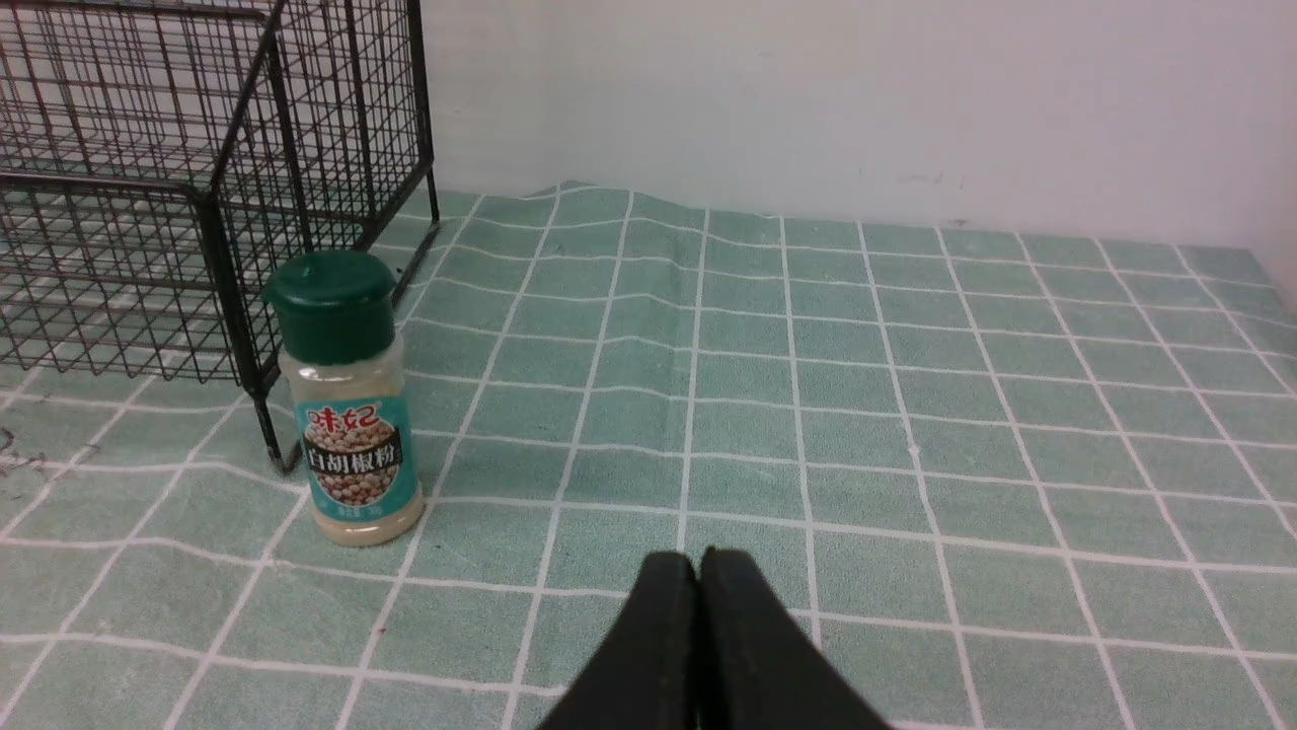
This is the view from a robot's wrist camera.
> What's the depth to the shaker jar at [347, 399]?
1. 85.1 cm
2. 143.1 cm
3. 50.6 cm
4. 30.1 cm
4. 30.1 cm
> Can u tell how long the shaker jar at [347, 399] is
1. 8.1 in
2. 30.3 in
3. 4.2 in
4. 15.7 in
3. 4.2 in
